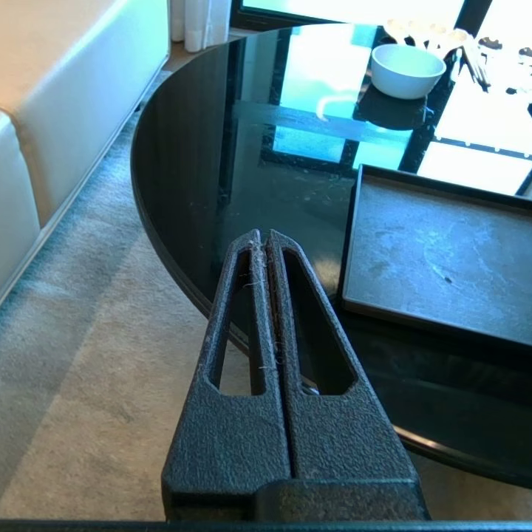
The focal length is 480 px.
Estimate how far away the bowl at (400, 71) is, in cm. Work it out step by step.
Actual size ~ 11.1 cm
Opposite edges: (371, 66), (439, 78)
Size in pixels = sqrt((439 - 371)**2 + (78 - 66)**2) = 69 px
Distance from the camera = focal length * actual size / size in pixels = 480 * 11.1 / 69 = 77.2 cm
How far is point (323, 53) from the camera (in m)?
0.91
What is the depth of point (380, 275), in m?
0.52
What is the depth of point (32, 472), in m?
0.78
